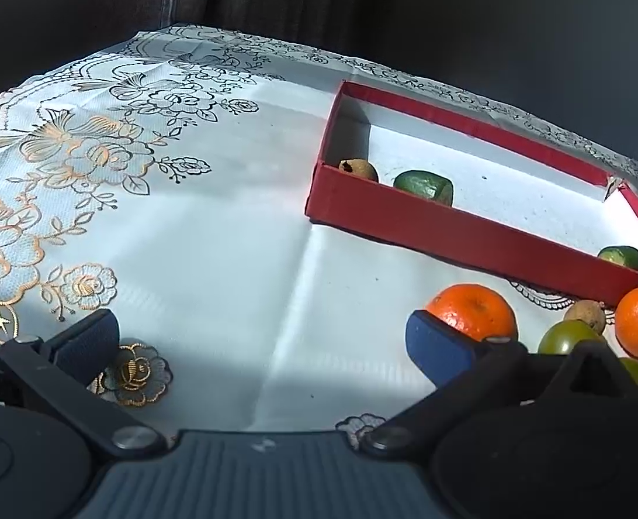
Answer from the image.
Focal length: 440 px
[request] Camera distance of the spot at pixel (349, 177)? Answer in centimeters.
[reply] I'd say 22.4 cm.
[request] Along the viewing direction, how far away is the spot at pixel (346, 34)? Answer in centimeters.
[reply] Roughly 112.0 cm from the viewpoint.
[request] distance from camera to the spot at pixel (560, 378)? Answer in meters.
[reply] The spot at pixel (560, 378) sits about 0.079 m away.
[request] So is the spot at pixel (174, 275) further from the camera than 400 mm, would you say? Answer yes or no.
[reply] no
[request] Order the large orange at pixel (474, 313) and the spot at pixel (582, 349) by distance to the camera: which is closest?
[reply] That would be the spot at pixel (582, 349).
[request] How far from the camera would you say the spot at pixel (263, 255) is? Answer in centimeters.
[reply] It's 21.4 cm away.
